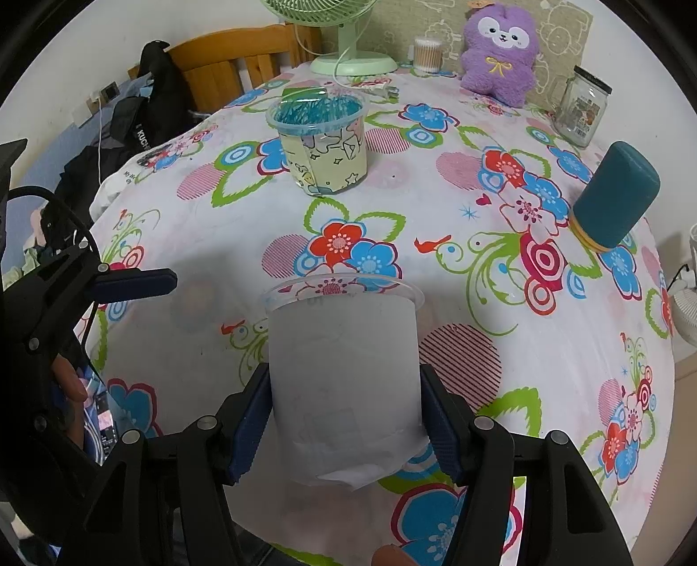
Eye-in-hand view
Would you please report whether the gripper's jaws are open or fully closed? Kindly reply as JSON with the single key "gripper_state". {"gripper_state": "open"}
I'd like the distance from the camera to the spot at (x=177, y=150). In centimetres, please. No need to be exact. 29
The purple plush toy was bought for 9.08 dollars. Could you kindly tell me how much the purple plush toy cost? 9.08 dollars
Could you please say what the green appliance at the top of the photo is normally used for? Blowing air to cool people
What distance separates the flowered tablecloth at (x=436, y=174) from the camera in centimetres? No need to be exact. 23
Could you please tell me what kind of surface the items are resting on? A table with a floral tablecloth
